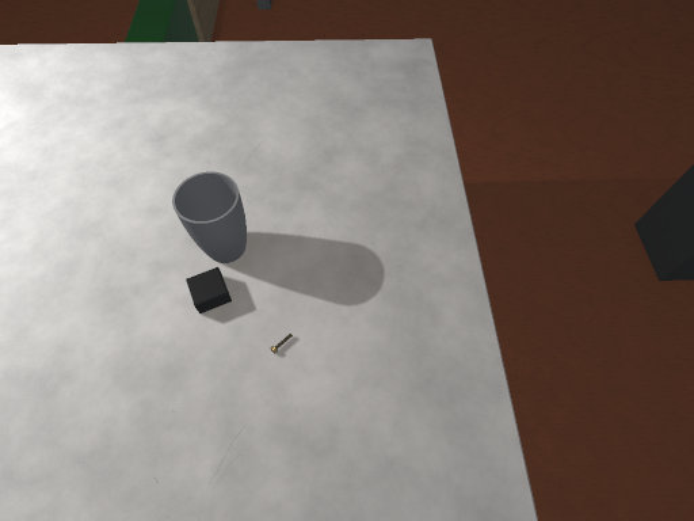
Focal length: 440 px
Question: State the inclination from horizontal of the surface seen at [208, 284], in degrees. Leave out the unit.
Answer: 0

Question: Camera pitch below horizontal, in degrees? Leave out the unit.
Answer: 60

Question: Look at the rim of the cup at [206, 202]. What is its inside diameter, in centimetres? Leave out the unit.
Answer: 5.7

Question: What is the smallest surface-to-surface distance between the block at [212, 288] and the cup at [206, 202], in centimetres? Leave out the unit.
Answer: 1.1

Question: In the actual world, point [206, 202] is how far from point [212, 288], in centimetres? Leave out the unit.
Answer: 9.1

